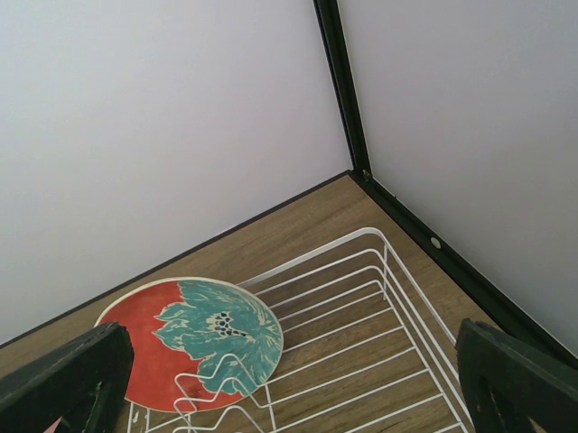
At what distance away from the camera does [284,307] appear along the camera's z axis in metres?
0.56

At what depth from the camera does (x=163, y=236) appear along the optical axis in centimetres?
73.1

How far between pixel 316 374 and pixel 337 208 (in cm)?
32.2

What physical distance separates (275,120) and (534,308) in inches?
20.05

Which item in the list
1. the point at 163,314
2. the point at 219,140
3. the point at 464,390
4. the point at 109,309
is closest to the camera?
the point at 464,390

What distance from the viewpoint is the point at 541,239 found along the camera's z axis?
1.244 ft

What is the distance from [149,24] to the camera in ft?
1.72

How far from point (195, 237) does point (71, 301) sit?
293 millimetres

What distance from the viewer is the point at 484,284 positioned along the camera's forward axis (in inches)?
20.17

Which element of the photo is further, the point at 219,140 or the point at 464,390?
the point at 219,140

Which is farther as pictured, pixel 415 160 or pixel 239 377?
pixel 415 160

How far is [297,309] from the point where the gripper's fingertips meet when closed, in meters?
0.46

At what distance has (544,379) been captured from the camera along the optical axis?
0.204 feet

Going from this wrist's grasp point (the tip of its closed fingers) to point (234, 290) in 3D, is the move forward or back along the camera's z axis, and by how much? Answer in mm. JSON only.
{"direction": "forward", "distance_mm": 285}

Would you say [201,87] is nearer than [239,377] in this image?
No

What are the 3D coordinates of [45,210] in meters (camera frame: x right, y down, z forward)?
(-0.430, -0.010, 0.620)

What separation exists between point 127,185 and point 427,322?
0.55 m

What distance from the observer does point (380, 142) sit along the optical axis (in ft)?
2.18

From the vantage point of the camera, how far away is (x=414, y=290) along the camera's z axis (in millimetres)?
504

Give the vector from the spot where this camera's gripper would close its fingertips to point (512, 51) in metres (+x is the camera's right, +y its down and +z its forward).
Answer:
(0.198, -0.180, 0.213)

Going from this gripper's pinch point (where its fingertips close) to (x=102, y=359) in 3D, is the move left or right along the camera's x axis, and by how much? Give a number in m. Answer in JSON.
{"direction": "left", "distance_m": 0.045}

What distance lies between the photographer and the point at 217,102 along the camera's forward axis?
621 mm

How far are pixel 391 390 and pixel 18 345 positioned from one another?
0.72m

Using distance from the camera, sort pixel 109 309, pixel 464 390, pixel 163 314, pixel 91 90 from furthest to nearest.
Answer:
pixel 91 90 > pixel 163 314 > pixel 109 309 > pixel 464 390

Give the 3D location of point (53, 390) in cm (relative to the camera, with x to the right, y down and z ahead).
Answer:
(-4.4, 3.3, 6.6)

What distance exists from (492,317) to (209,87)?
1.806 ft

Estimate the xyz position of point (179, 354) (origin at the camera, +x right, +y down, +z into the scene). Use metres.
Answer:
(-0.132, 0.169, 0.427)
